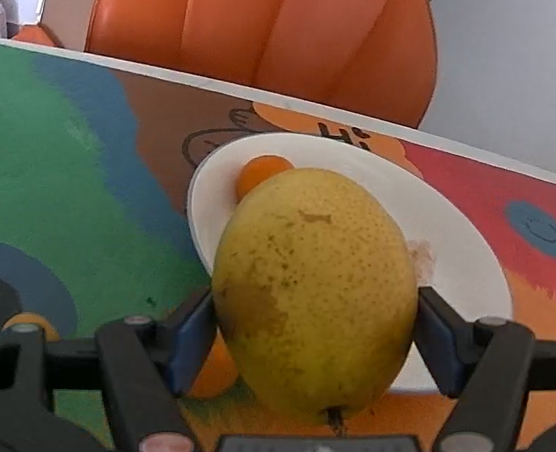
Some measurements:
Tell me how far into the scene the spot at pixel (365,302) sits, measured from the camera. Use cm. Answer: 12
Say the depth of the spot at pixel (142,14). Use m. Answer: 0.59
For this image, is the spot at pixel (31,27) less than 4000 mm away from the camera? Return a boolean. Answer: true
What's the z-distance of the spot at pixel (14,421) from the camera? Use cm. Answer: 6
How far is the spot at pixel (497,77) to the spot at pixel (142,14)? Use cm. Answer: 115
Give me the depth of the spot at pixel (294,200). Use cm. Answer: 13
